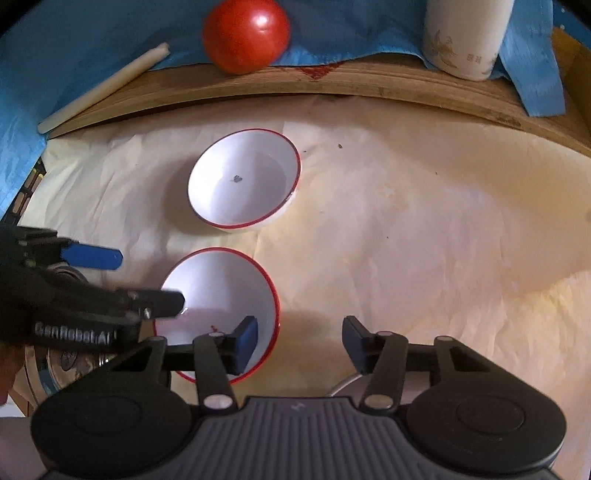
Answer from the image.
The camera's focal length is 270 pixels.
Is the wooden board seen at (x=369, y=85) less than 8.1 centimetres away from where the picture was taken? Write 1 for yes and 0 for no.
0
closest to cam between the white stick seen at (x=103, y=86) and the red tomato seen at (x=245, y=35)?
the red tomato
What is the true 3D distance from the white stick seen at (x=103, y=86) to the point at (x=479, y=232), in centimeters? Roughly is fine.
~42 centimetres
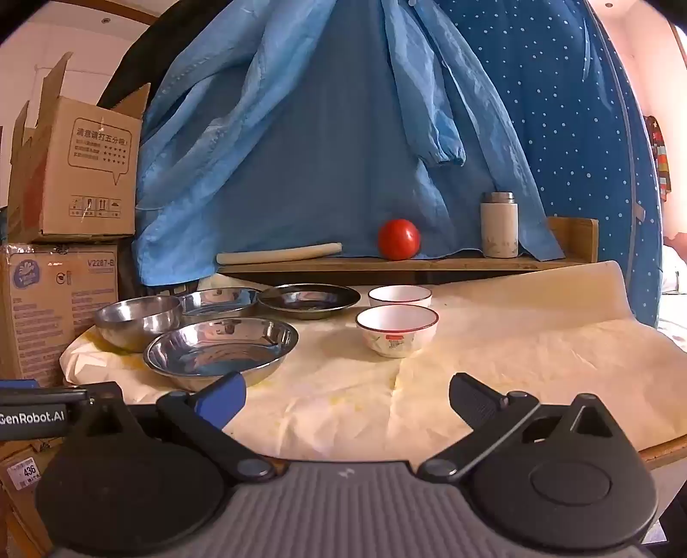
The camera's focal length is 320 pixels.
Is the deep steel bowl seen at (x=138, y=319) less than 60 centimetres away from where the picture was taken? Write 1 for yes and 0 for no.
1
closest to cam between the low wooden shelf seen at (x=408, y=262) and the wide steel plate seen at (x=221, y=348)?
the wide steel plate
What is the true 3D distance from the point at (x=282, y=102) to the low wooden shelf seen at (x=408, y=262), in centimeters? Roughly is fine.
~40 centimetres
